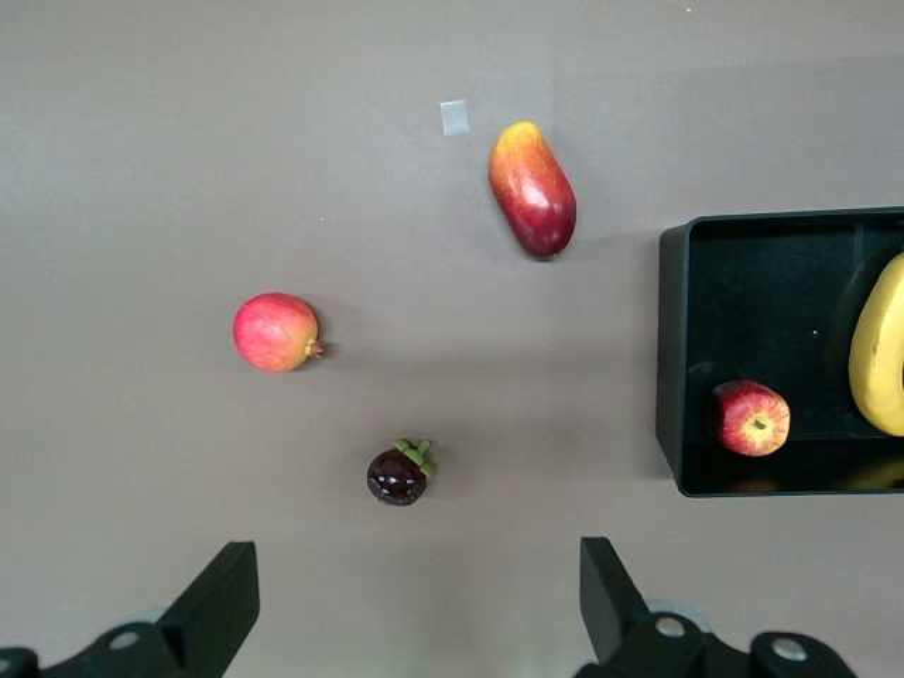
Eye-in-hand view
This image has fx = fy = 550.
Moving your eyes downward from the top of the picture, which do you hit first: the banana at (877, 345) or the small dark fruit at (400, 473)? the banana
Viewed upside down, would the banana at (877, 345) look lower in the photo than the small dark fruit at (400, 473)? yes
If a sheet slid horizontally across the camera's lens and covered the apple at (749, 417) before the small dark fruit at (400, 473), which side did it come in from, left or right? right
Sweeping across the picture rightward, which of the banana at (877, 345) or the small dark fruit at (400, 473) gets touched first? the small dark fruit
